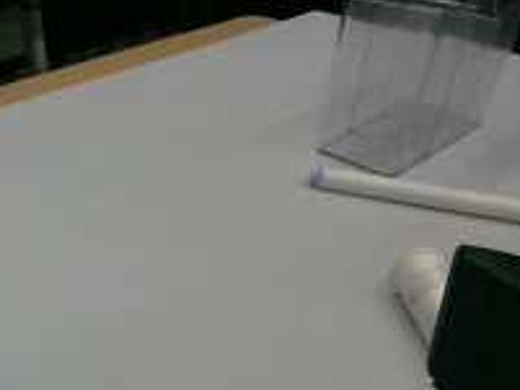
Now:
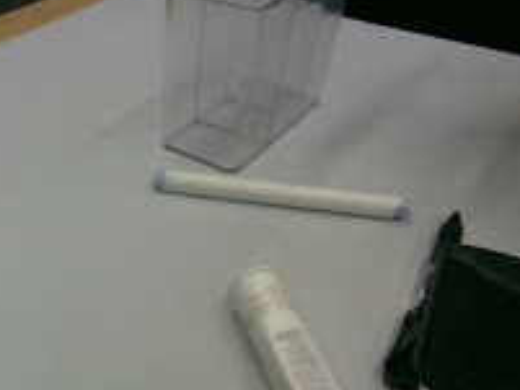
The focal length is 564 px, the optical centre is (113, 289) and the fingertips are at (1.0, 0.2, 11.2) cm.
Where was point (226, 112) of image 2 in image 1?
[383, 126]
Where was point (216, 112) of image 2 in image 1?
[372, 125]
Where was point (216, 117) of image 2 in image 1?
[371, 129]
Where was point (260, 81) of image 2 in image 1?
[421, 103]
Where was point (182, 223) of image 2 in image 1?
[337, 216]
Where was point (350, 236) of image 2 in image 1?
[519, 241]
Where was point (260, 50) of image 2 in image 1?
[425, 76]
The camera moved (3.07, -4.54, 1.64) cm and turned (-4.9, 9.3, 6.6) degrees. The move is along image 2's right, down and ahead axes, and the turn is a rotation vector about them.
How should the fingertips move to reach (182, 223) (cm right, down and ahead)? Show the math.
In image 1: (337, 216)
Lens distortion: small
With the camera's turn undone = (337, 216) rotated by (4.9, -9.3, -6.6) degrees = (227, 152)
Parallax in y = 152 − 223 = -71 px
Pixels from centre = 152 − 289 = -137 px
Depth = (focal length × move down − pixels from centre × move ahead) ÷ parallax = (564 × (-4.54) − (-137) × 1.64) ÷ (-71) = (-2560.56 − (-224.68)) ÷ (-71) = -2335.88 ÷ (-71) = 32.9 cm
Right of the camera = (x − centre x) × depth ÷ focal length = (182 − 113) × 32.9 ÷ 564 = 4.0 cm
Down from the camera = (y − centre y) × depth ÷ focal length = (223 − 289) × 32.9 ÷ 564 = -3.9 cm
Offset = (right, down, depth) − fingertips = (4.0, -3.9, 32.9) − (1.0, 0.2, 11.2) = (3.0, -4.1, 21.7) cm
Would closing now pinch that exact spot? no
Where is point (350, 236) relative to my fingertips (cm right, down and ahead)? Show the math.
In image 1: (519, 241)
Lens distortion: small
With the camera's turn undone = (519, 241) rotated by (4.9, -9.3, -6.6) degrees = (388, 161)
Parallax in y = 161 − 236 = -75 px
Pixels from centre = 161 − 289 = -128 px
Depth = (focal length × move down − pixels from centre × move ahead) ÷ parallax = (564 × (-4.54) − (-128) × 1.64) ÷ (-75) = (-2560.56 − (-209.92)) ÷ (-75) = -2350.64 ÷ (-75) = 31.3 cm
Right of the camera = (x − centre x) × depth ÷ focal length = (350 − 113) × 31.3 ÷ 564 = 13.2 cm
Down from the camera = (y − centre y) × depth ÷ focal length = (236 − 289) × 31.3 ÷ 564 = -2.9 cm
Offset = (right, down, depth) − fingertips = (13.2, -2.9, 31.3) − (1.0, 0.2, 11.2) = (12.2, -3.1, 20.1) cm
Would closing now pinch that exact spot? no
